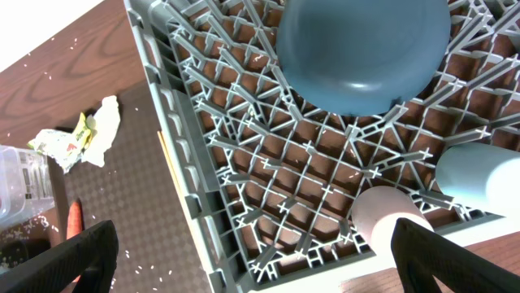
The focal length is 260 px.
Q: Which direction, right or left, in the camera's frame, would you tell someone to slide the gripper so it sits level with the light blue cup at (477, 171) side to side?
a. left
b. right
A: b
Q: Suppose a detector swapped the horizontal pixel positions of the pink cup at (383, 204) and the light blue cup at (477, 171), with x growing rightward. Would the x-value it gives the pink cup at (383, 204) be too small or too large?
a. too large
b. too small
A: a
